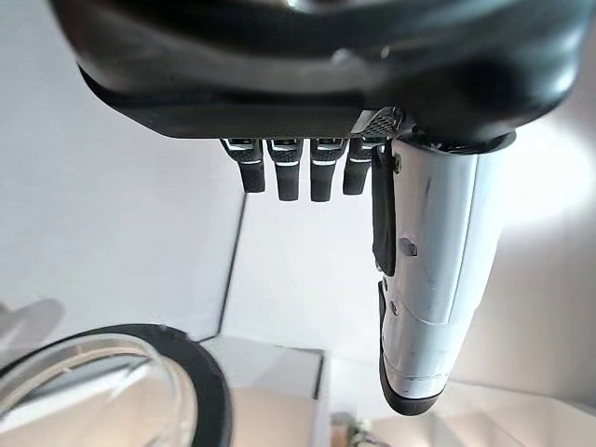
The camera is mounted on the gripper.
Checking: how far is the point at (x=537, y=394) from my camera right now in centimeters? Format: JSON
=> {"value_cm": 160}
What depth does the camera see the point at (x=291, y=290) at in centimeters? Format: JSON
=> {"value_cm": 172}
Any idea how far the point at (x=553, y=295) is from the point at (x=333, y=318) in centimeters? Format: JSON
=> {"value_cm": 115}
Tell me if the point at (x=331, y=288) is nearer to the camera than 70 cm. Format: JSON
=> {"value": false}
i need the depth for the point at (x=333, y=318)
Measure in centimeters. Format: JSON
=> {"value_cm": 168}
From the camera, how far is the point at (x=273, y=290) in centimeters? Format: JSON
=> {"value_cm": 174}
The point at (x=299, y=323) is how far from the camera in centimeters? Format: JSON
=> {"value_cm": 170}
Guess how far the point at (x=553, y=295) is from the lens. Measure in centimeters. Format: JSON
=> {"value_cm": 156}
